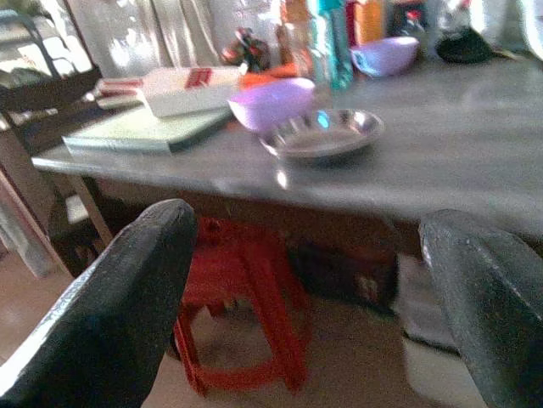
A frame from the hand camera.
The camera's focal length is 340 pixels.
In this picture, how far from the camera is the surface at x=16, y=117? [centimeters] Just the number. 120.3
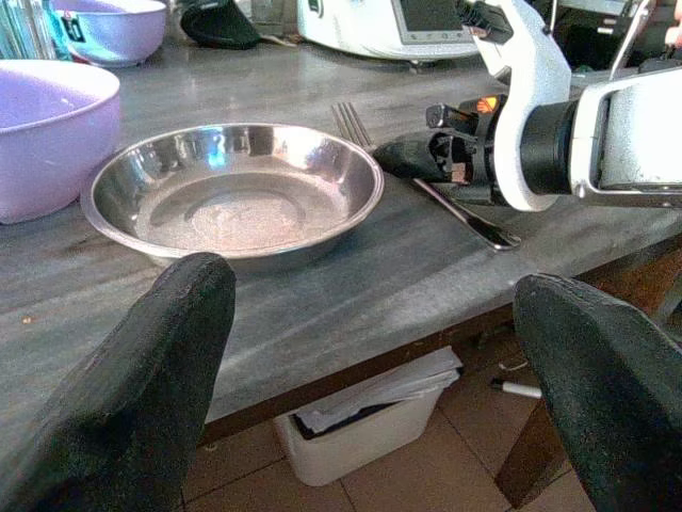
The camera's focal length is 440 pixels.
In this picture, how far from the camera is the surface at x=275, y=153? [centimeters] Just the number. 28.7
